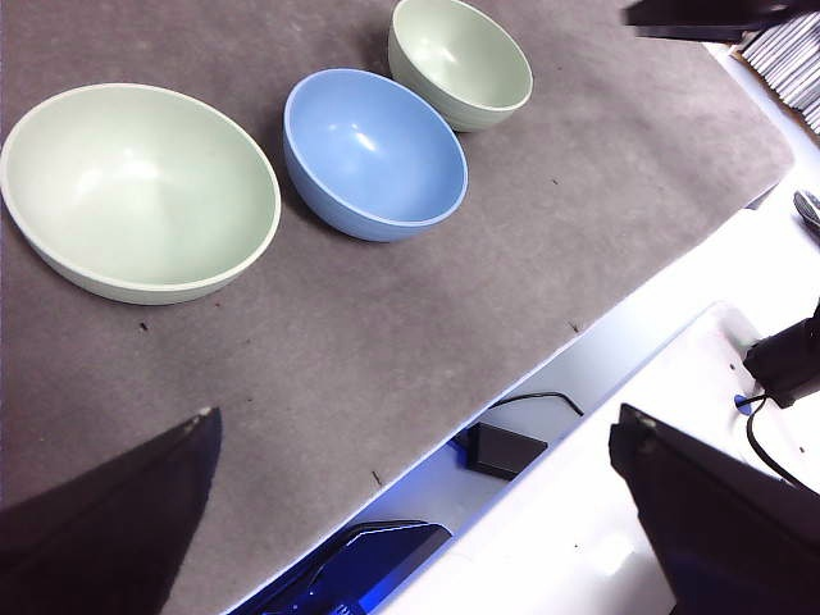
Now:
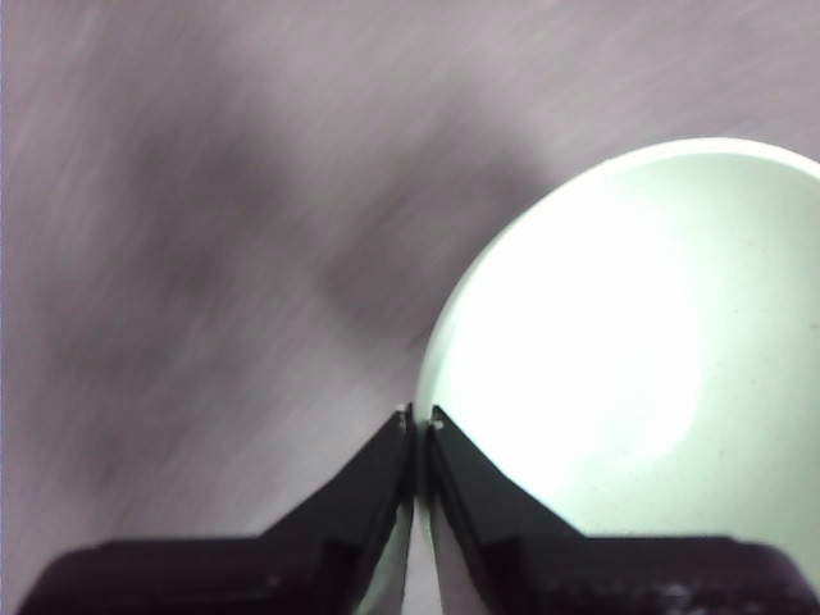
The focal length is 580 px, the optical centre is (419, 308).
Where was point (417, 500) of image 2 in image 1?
on the gripper
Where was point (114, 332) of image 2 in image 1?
out of view
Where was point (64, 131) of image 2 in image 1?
out of view
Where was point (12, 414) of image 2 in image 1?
out of view
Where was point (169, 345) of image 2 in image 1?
out of view
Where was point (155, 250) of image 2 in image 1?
out of view
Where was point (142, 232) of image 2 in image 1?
out of view
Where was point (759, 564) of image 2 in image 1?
on the gripper
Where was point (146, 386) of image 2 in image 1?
out of view
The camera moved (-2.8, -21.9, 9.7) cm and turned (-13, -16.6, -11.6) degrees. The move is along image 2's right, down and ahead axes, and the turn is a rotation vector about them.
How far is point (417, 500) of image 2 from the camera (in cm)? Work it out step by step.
Same point in image 1: it moves with the camera, so can't triangulate
Depth by eye ~ 12.4 cm
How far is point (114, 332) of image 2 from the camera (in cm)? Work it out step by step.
Same point in image 1: out of view, so can't triangulate
Depth by eye ~ 25.1 cm
